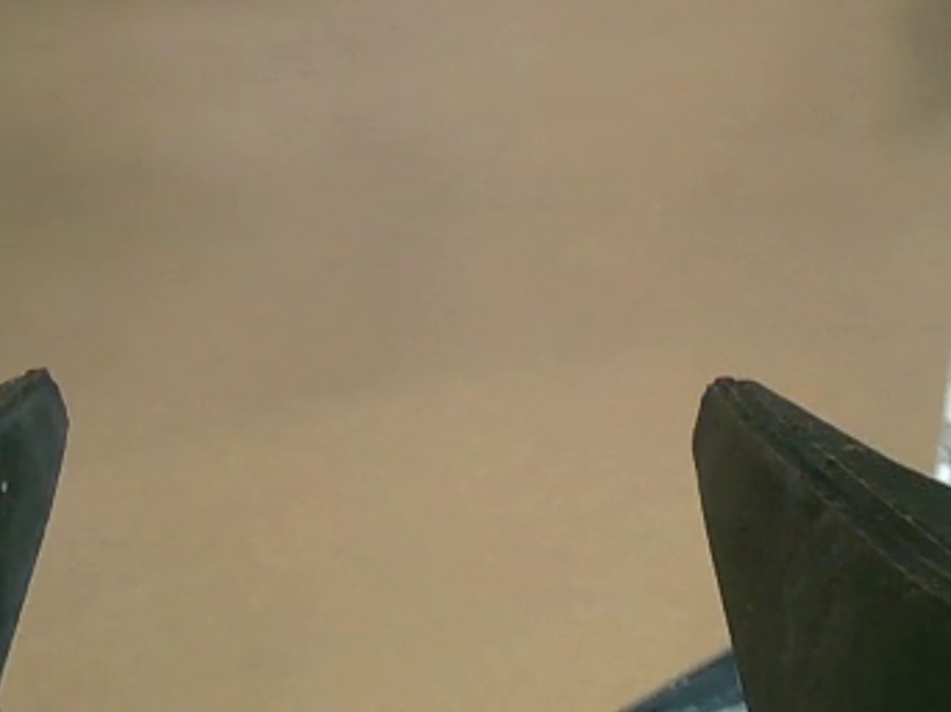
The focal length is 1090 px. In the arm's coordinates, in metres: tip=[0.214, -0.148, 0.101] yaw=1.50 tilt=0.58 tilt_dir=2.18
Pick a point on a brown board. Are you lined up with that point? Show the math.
Brown board: at (371, 31)
Where the gripper would land: (200, 170)
Error right in the image: about 0.037 m
Error up in the image: about 0.024 m
Image right, in the arm's axes = (cos(yaw), sin(yaw)) = (cos(1.50), sin(1.50)) = (0.071, 0.997)
Image up, in the arm's axes = (-sin(yaw), cos(yaw)) = (-0.997, 0.071)
Move = error right * image right + error up * image up = 0.037 * (0.071, 0.997) + 0.024 * (-0.997, 0.071) = (-0.021, 0.039) m
Target = tip + move = (0.214, -0.148) + (-0.021, 0.039) = (0.193, -0.109) m
Distance to move = sqrt((-0.021)^2 + 0.039^2) = 0.044 m
Lined up (within 0.02 m)? 0.044 >= 0.02, so no
